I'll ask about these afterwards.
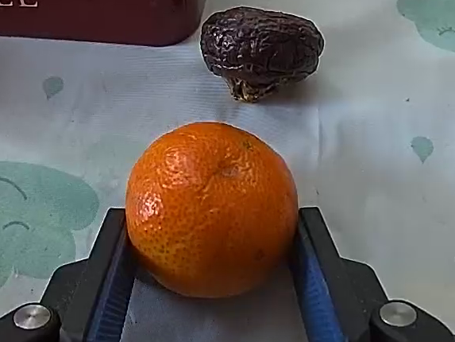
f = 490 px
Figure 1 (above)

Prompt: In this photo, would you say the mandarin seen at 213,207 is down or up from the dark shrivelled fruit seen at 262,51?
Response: down

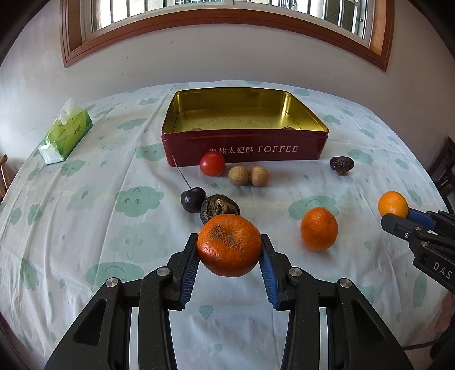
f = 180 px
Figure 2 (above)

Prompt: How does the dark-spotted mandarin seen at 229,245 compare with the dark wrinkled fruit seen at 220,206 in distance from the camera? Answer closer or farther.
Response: closer

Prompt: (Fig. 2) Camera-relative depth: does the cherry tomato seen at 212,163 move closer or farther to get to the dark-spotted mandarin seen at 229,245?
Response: closer

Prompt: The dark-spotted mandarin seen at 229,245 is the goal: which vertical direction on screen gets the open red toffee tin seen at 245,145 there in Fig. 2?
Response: down

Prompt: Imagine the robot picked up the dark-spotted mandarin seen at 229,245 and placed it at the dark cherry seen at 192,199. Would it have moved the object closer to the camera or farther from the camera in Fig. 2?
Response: farther

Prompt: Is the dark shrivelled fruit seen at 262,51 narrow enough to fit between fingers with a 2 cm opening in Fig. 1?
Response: no

